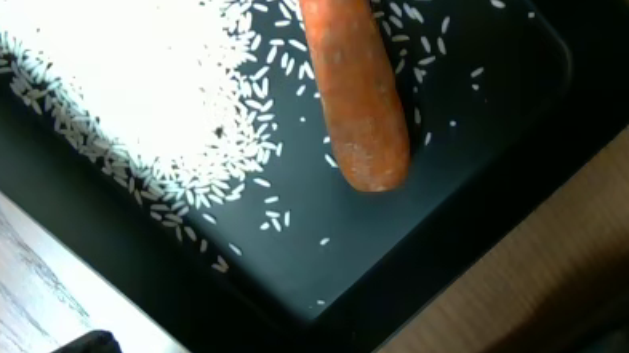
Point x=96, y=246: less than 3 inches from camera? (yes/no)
no
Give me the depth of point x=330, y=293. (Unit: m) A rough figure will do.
0.22 meters
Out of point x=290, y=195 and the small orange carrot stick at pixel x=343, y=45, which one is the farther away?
point x=290, y=195
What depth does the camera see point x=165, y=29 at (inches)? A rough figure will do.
8 inches
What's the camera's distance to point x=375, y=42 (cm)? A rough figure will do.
18 centimeters
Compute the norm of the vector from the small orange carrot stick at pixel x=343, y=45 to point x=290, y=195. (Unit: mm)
66 millimeters
